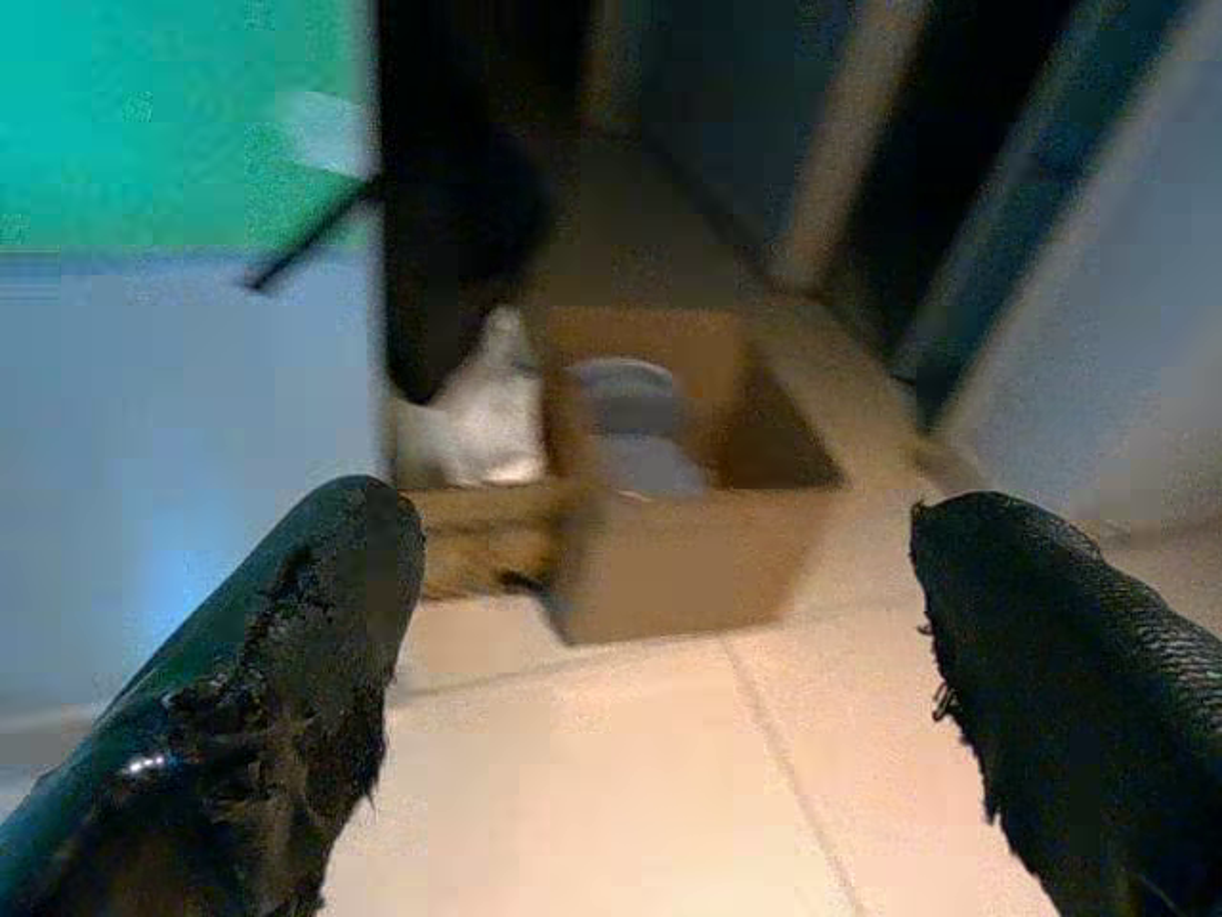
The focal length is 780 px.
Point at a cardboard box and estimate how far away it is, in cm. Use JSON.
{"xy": [646, 568], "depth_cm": 91.5}
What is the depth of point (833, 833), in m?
0.870
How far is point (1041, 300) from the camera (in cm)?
110.5
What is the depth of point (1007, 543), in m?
0.081
